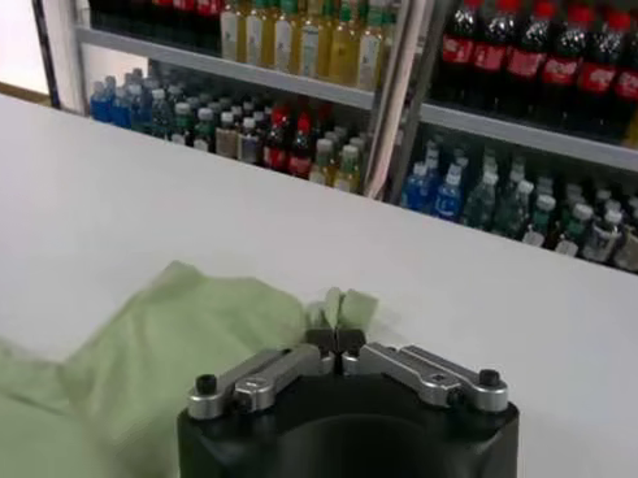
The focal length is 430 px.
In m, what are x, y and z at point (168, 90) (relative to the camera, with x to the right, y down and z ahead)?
(-0.446, -0.439, 1.279)

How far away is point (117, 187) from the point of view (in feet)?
1.099

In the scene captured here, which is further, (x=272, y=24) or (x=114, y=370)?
(x=272, y=24)

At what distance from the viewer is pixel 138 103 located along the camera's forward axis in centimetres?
124.6

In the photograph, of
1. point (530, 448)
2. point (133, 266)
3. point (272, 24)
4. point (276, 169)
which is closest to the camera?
point (530, 448)

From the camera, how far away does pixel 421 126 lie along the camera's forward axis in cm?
120.4

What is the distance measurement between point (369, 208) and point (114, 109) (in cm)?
118.4

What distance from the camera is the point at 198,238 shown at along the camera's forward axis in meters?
0.293

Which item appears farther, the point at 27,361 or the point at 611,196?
the point at 611,196

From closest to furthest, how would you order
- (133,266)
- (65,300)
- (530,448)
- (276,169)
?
(530,448) < (65,300) < (133,266) < (276,169)

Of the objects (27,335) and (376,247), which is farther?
(376,247)

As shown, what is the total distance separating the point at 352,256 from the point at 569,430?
0.157 metres

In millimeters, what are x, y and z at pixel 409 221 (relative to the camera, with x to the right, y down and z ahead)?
(73, -14, 347)

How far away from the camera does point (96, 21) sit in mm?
1204

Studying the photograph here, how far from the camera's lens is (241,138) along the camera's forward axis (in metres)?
1.178

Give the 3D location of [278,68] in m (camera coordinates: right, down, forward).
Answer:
(-0.100, -0.424, 1.074)

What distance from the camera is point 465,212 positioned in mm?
1070

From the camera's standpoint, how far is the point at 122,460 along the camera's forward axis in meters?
0.163

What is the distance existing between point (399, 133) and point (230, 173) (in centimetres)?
68.1

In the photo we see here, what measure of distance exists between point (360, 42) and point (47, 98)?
6.129 feet

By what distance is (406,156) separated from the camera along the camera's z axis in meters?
1.019

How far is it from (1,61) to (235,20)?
1908mm
